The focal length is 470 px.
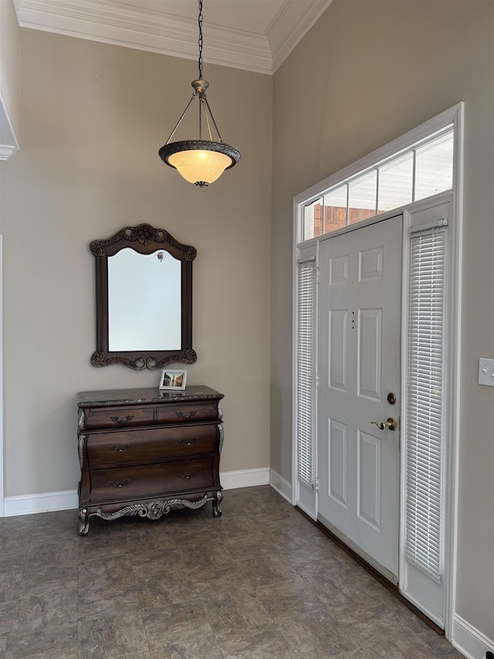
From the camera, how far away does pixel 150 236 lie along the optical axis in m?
4.00

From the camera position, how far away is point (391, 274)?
2682 mm

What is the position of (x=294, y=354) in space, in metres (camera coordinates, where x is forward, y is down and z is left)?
(3.93, 0.21, -0.39)

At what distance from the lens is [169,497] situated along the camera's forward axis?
11.8ft

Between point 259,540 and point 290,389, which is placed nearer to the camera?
point 259,540

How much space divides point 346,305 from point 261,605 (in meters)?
1.86

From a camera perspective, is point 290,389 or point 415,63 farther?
point 290,389

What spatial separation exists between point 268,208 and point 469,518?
3.15 m

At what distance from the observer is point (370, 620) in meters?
2.43

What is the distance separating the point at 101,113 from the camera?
3916mm

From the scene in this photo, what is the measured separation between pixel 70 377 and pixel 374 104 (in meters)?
3.00

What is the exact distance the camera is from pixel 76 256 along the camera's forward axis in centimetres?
386

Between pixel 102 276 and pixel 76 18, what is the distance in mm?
2049

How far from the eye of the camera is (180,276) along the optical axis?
411cm

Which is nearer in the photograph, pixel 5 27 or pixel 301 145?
pixel 5 27

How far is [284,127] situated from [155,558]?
356cm

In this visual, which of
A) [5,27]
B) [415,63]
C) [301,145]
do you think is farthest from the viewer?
[301,145]

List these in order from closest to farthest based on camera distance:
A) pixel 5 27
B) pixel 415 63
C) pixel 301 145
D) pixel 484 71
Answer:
pixel 484 71
pixel 415 63
pixel 5 27
pixel 301 145

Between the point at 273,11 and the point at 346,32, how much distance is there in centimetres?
104

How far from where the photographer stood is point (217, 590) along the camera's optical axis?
2.72m

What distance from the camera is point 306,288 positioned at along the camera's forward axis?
3752 mm

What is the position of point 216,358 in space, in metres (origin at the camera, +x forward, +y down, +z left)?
(4.30, 0.27, 0.28)

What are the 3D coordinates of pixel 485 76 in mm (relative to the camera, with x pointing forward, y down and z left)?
(2068, -1106, -1043)
